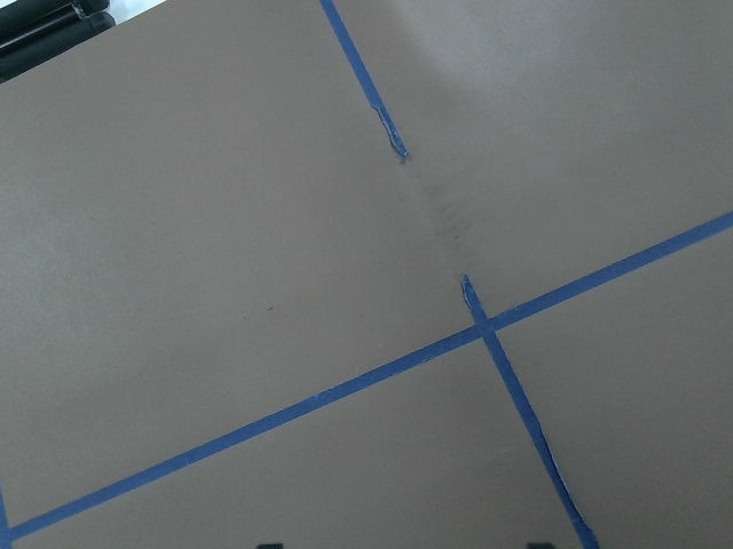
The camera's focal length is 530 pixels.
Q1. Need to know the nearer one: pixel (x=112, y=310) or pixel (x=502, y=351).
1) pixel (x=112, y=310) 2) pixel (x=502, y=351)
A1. 2

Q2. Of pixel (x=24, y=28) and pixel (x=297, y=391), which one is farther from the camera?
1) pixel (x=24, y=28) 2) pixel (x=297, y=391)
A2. 1

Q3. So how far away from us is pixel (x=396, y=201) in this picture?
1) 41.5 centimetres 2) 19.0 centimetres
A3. 1

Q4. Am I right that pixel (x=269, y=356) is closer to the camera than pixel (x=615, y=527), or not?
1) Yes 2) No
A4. 2

